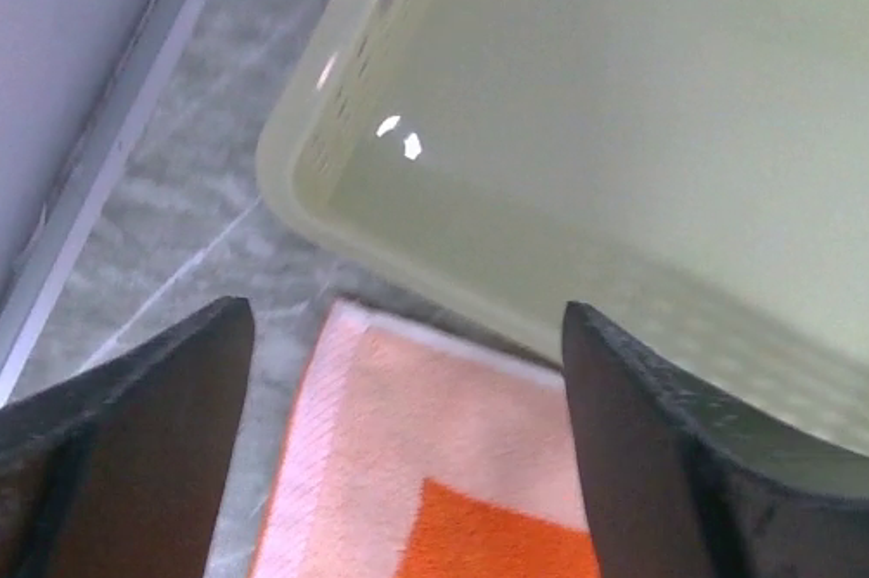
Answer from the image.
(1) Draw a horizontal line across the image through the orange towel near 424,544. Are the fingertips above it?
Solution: Yes.
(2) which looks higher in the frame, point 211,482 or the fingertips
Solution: In the frame, the fingertips appear higher than point 211,482.
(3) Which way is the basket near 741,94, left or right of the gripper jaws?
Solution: Pretty sure it's right.
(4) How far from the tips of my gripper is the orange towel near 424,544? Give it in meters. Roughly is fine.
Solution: roughly 0.15 m
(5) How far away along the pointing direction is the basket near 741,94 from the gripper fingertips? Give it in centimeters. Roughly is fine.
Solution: That'd be 14 cm.
